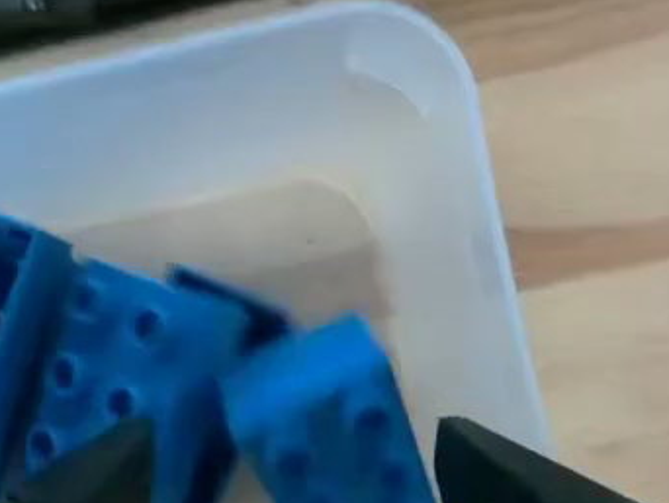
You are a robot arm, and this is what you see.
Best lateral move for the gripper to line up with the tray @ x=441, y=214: right.
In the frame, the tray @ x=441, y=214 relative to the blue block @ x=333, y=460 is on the right.
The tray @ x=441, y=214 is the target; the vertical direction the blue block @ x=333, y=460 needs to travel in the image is up.
